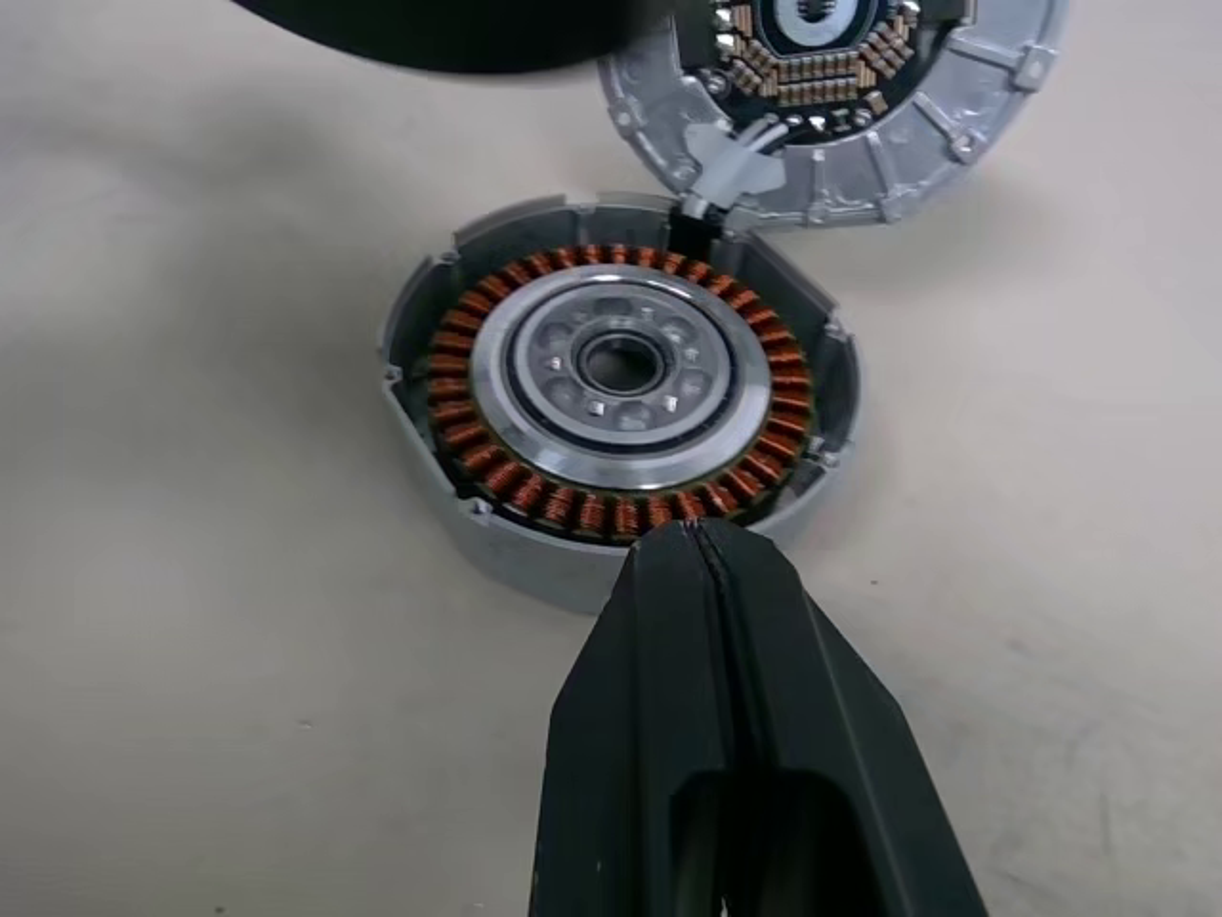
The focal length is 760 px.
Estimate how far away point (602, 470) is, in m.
0.137
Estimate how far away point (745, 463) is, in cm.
14.1
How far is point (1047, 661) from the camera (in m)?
0.143
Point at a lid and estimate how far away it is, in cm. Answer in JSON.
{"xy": [783, 113], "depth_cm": 16.2}
